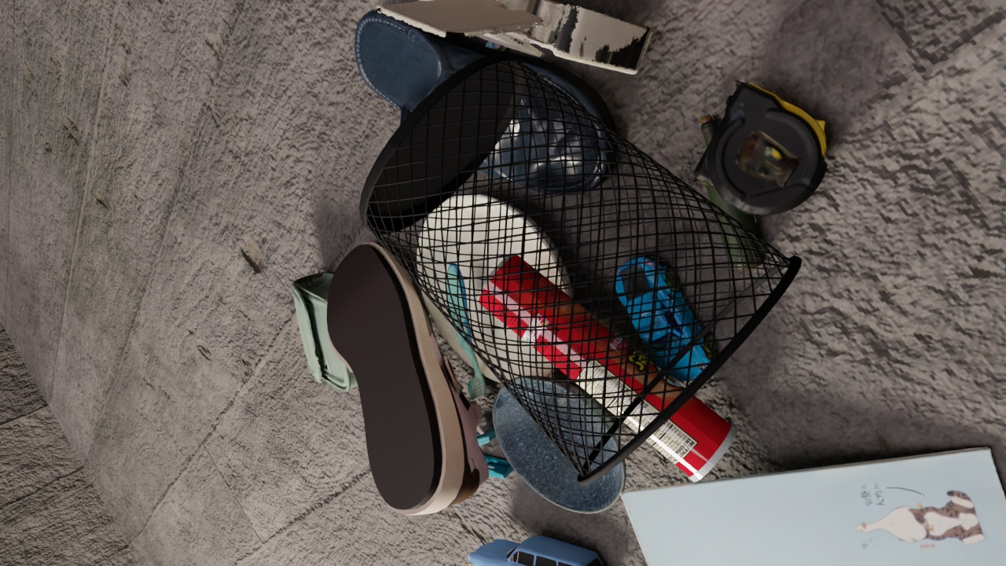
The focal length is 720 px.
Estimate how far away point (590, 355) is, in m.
0.531
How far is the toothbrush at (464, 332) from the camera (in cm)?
66.8
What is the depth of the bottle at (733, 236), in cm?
48.1
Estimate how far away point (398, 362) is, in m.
0.681
